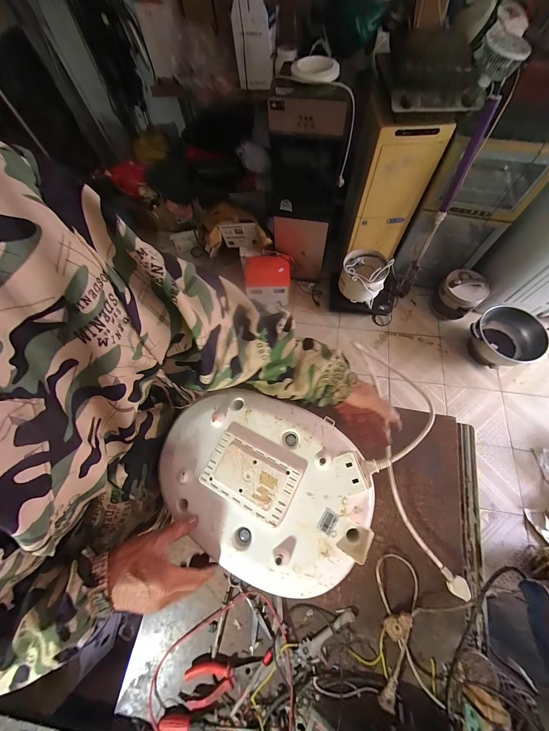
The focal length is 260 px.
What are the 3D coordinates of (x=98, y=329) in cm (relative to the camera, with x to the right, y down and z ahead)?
(-15.2, -3.1, 22.6)

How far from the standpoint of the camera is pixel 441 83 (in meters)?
0.744

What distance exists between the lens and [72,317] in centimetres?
21.7

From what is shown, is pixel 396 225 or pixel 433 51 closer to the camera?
pixel 433 51

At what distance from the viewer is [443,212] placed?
106.3 centimetres

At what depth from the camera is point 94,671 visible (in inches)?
38.93

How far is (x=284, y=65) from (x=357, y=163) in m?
0.433

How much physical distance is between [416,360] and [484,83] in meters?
1.038

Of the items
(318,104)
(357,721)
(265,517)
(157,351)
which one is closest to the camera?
(157,351)

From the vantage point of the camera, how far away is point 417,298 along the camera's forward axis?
1497 millimetres

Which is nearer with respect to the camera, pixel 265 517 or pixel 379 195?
pixel 265 517

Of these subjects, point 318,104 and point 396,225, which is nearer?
point 318,104

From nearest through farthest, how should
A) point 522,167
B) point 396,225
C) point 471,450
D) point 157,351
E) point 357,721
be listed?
point 157,351 < point 357,721 < point 471,450 < point 522,167 < point 396,225

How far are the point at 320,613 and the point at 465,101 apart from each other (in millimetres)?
1386

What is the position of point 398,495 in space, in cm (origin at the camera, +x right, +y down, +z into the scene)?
(25.3, 26.7, 53.5)

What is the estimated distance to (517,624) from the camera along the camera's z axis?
73.3cm

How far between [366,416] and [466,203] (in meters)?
1.133

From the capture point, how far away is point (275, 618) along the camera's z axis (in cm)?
47.2

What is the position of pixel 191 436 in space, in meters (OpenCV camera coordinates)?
(-0.137, 0.118, 0.430)

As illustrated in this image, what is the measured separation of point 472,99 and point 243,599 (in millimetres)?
1435

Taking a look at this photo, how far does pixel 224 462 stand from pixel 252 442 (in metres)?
0.050

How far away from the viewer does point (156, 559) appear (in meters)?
0.325

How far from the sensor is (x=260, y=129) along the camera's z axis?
1.114m
